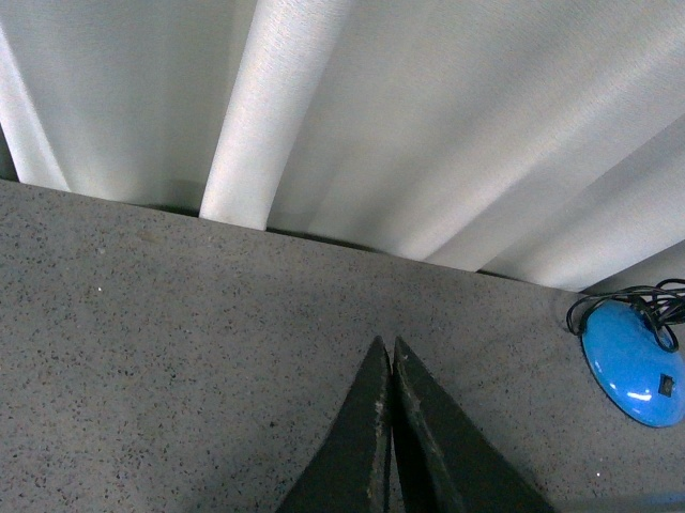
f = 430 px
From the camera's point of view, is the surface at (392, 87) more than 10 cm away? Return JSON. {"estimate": true}
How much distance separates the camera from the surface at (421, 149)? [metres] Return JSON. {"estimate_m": 0.34}
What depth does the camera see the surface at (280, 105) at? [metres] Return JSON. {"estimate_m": 0.24}
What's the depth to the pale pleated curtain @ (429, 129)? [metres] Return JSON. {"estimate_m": 0.33}
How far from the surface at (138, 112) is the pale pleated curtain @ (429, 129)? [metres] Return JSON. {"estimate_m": 0.20}
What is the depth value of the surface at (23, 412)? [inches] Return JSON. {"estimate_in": 10}
